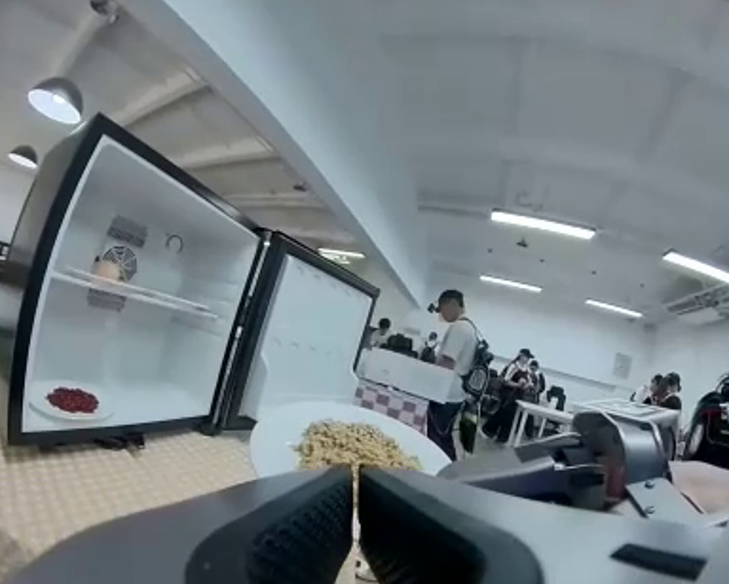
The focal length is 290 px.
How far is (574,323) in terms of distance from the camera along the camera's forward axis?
17.335 feet

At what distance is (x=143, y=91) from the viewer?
3038mm

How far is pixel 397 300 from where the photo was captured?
5707 mm

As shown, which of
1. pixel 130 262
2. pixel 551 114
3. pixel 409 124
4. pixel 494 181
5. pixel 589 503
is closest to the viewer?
pixel 589 503

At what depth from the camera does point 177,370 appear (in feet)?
1.96

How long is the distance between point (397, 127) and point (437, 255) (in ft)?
10.32

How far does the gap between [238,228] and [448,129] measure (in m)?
3.33

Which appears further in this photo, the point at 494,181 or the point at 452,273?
the point at 452,273

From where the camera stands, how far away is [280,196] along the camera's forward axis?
189.85 inches

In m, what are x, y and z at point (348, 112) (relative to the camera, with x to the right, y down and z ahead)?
(-0.123, -1.508, 2.228)

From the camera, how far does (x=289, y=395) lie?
0.67m

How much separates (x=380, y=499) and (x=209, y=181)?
617.4cm

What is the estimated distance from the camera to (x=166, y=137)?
157.72 inches

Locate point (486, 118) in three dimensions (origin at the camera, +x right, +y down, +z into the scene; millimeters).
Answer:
(1324, -1902, 2796)

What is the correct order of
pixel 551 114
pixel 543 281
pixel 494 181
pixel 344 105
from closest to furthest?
pixel 344 105, pixel 551 114, pixel 494 181, pixel 543 281

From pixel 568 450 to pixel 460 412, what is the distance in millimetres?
1979

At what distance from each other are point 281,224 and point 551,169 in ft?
14.97

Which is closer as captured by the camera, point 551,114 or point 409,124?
point 551,114

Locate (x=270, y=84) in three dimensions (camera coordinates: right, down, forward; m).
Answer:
(-0.525, -1.216, 1.444)

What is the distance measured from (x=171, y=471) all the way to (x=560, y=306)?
6778 mm

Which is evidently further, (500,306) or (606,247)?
(500,306)

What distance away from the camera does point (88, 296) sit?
445 millimetres

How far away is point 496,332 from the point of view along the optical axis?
222.64 inches
